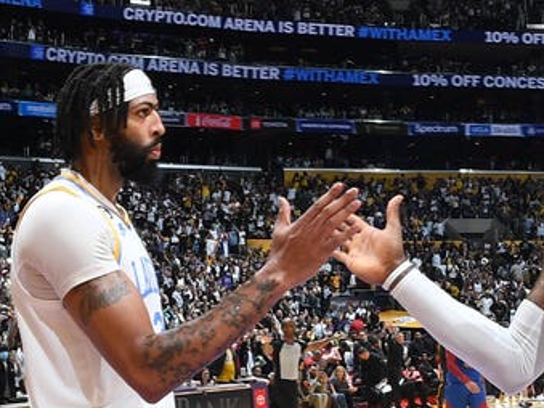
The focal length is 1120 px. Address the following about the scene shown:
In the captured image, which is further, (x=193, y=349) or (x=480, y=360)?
(x=480, y=360)

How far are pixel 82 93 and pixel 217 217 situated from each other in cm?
3471

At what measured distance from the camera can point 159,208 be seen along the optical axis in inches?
1435

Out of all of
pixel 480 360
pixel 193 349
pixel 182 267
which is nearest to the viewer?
pixel 193 349

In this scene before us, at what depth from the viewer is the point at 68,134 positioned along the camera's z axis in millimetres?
3679

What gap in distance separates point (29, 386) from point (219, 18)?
4463 centimetres

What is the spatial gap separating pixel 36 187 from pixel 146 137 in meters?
32.4

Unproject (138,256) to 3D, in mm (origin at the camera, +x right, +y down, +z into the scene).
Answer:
(-406, 159, 3460)

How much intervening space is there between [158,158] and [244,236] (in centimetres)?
3451

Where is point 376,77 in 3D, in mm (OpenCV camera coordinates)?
(4523, -5471, 48399)

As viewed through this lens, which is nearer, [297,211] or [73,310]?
[73,310]

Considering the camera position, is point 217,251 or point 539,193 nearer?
point 217,251

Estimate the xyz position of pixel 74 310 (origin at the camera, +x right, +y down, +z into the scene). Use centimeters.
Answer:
(-55, 30, 318)

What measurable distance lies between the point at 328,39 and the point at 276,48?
7.85 feet

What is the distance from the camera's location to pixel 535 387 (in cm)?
2658

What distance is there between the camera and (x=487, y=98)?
52.2 metres

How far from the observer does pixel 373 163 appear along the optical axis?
163 feet

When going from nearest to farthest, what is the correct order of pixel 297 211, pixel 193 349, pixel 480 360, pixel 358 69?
pixel 193 349, pixel 480 360, pixel 297 211, pixel 358 69

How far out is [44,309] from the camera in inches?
130

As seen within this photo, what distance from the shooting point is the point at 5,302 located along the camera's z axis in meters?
23.0

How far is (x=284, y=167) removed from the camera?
46.3 m

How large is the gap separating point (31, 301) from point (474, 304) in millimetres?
29317

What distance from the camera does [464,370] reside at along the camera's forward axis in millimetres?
13508
